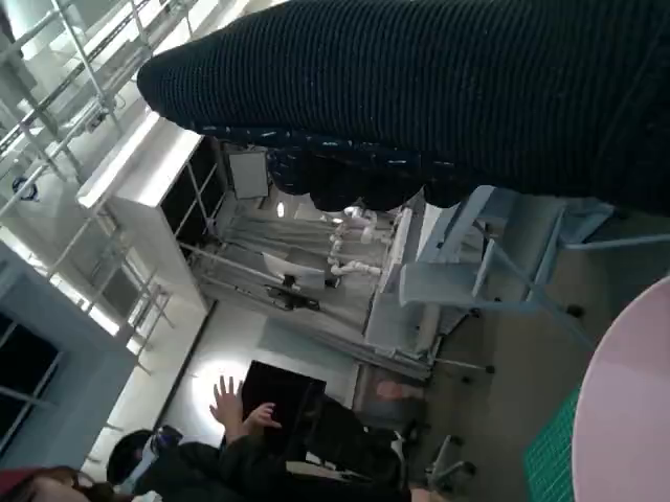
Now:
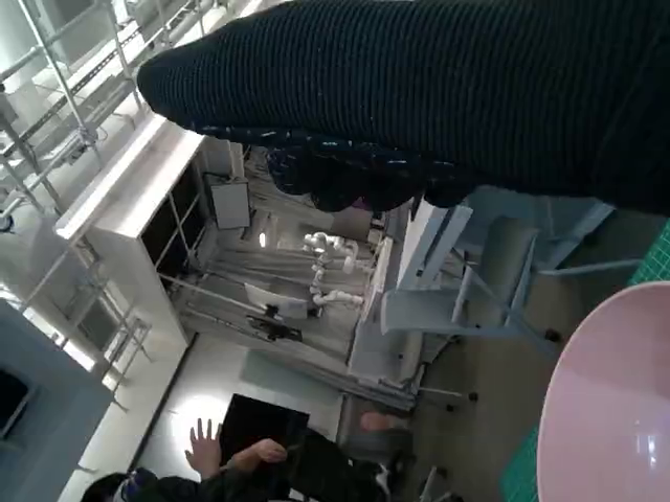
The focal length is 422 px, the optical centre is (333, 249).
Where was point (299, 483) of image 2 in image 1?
[316, 448]
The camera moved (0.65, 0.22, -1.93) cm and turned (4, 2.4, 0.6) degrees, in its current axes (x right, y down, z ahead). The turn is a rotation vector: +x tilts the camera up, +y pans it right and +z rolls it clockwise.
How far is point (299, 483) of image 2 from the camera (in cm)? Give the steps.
Match in image 1: (316, 448)
Lens distortion: small
With the camera's turn undone = (316, 448) rotated by (-4, -2.4, -0.6) degrees = (300, 486)
Shift in y = 486 - 483 = 3 px, too small to triangulate
Estimated depth: about 251.2 cm
